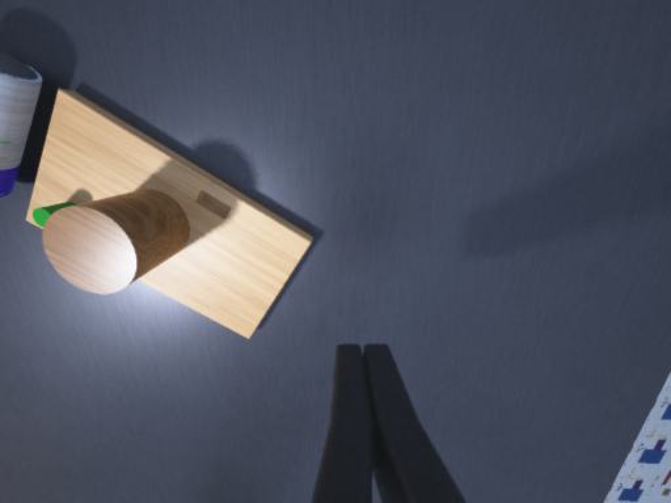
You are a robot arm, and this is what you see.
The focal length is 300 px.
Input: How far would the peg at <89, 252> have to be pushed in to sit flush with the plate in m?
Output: 0.04 metres
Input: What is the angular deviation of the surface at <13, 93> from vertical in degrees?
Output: 12°
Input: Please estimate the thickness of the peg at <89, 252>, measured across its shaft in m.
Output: 0.04 metres
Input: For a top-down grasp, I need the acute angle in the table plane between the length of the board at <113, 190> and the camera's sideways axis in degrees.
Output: 32°
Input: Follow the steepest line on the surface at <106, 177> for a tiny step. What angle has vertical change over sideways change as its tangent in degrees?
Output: 0°
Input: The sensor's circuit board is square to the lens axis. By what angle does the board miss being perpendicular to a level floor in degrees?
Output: 69°
